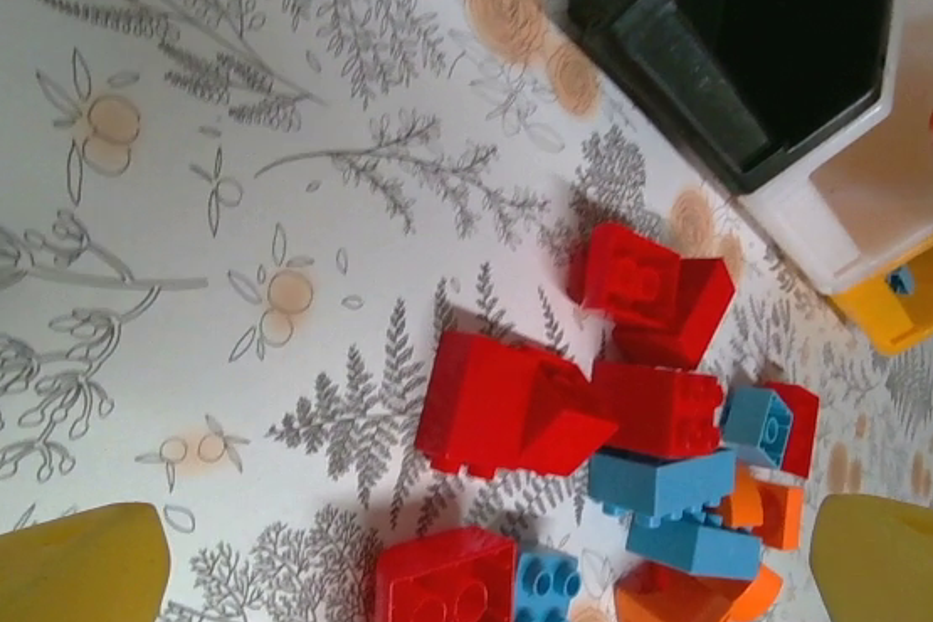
Prompt: From the camera's viewpoint, on which side of the red plastic brick near (446,585) is the small red lego near (626,278) not located: right or left?
Response: left

Prompt: Which way would a fan aimed from the red plastic brick near (446,585) at the small red lego near (626,278) push the air, right or left as seen by the camera?
Response: right

